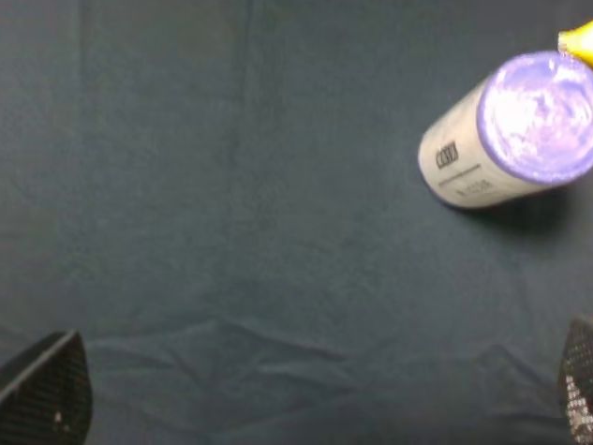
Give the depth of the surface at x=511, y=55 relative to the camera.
393 millimeters
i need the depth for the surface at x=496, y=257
378 millimeters
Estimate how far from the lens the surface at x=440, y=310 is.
372 millimeters
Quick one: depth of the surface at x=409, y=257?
374 millimeters
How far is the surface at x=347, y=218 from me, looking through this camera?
373 millimeters
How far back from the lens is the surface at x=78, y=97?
368 millimeters
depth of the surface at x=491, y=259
378 millimeters
